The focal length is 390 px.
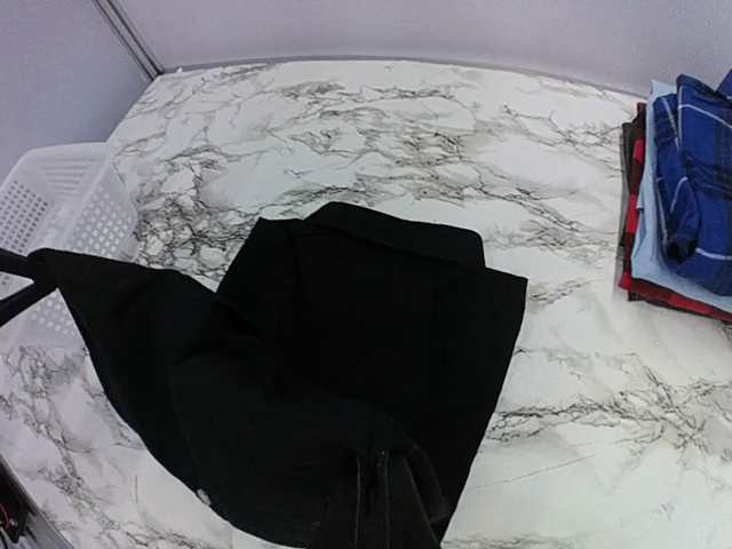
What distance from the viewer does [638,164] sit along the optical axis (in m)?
0.281

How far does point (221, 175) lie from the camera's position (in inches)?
17.71

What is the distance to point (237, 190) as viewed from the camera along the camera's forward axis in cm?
43.1

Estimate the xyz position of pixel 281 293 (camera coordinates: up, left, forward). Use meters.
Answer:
(-0.019, 0.064, 0.337)

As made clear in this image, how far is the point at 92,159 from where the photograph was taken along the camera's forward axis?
0.400 m

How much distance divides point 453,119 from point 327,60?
232 millimetres

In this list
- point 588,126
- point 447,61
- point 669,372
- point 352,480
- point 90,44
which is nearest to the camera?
point 352,480

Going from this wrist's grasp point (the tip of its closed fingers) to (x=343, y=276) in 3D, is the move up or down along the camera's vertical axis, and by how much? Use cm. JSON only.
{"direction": "up", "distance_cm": 4.8}

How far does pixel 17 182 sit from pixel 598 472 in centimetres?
82.6

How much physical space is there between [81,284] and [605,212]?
405 millimetres

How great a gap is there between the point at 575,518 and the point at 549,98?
422 millimetres

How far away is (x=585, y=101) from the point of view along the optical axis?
379mm

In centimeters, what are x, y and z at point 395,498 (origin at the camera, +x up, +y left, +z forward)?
(-4.6, -0.8, 7.1)

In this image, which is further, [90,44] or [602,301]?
[90,44]

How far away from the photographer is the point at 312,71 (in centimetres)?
50.7

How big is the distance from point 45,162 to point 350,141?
47.8 centimetres

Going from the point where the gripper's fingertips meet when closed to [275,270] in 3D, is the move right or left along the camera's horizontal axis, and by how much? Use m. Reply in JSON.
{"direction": "left", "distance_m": 0.075}

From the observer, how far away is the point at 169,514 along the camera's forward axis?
281 millimetres

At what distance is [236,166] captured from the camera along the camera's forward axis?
45.1cm

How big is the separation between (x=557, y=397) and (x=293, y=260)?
0.251m

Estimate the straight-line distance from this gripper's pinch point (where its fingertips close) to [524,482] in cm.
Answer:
21.4

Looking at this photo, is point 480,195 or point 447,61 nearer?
point 480,195

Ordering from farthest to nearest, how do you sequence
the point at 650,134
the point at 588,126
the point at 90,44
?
the point at 90,44
the point at 588,126
the point at 650,134

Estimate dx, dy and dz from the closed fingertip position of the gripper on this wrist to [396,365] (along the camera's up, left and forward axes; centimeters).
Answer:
(-1.9, -2.9, 19.6)

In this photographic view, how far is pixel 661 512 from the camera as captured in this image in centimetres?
19.5

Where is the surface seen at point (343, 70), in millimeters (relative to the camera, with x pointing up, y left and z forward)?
(275, 18, 492)

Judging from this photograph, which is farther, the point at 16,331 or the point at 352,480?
the point at 16,331
